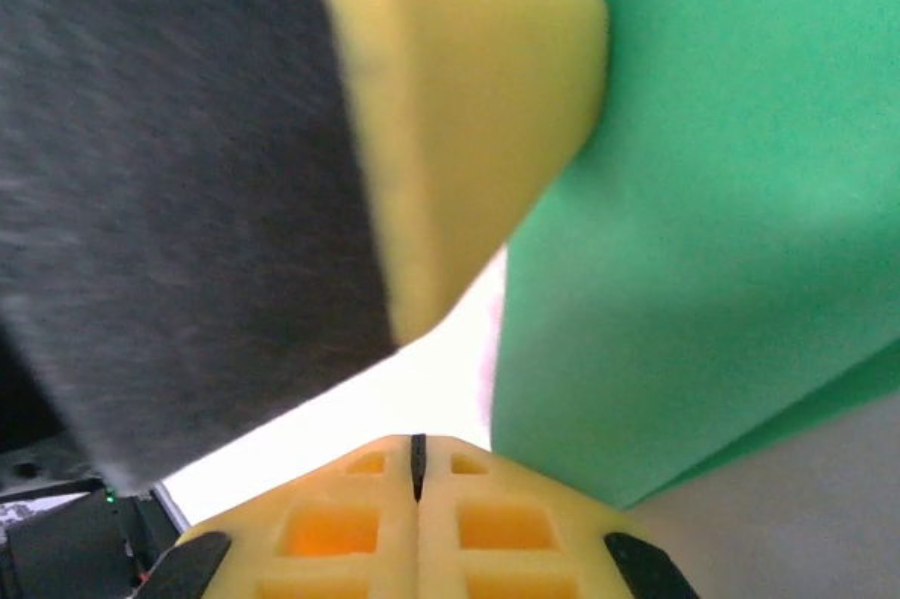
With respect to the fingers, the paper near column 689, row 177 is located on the right.
